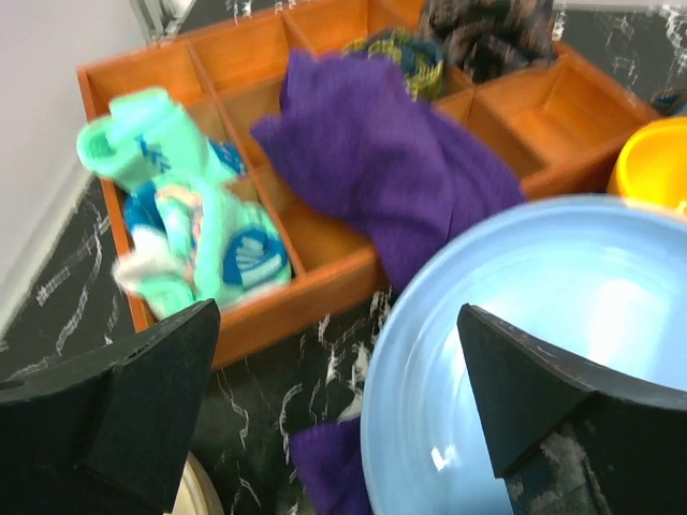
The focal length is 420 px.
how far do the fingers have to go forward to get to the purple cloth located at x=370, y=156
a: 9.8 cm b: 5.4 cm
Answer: a
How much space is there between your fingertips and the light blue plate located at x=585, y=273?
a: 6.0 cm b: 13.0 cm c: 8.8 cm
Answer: b
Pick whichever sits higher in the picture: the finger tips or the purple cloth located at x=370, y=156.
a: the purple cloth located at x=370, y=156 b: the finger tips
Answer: a
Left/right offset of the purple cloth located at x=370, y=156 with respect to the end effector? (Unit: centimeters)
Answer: 1.4 cm right
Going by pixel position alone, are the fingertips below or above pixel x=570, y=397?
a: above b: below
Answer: a
